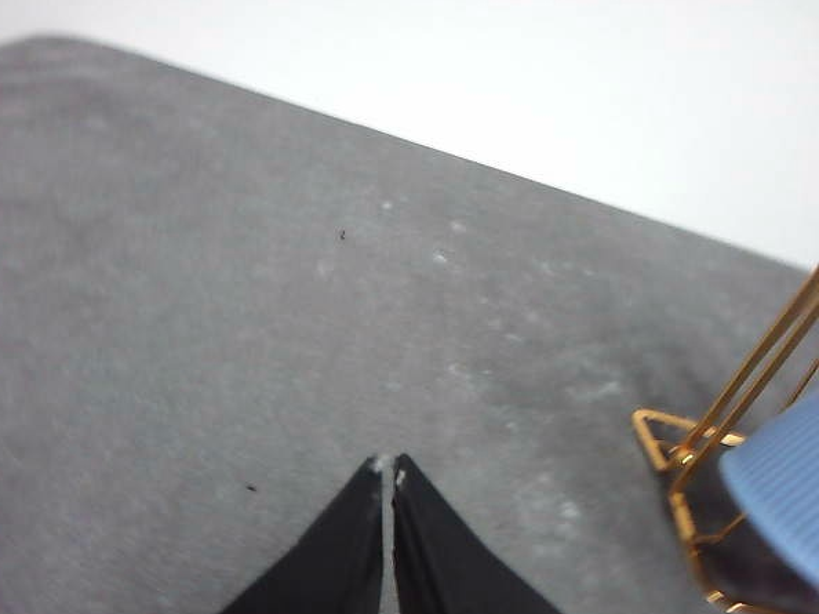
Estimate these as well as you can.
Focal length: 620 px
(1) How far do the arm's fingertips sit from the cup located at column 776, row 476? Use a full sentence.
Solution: From the end effector fingertips to the cup located at column 776, row 476 it is 8.6 in.
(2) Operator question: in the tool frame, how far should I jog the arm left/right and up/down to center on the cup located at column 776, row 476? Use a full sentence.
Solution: In the gripper frame, pointing the fingers straight at the cup located at column 776, row 476 calls for a shift of 6.4 in to the right and 3.2 in down.
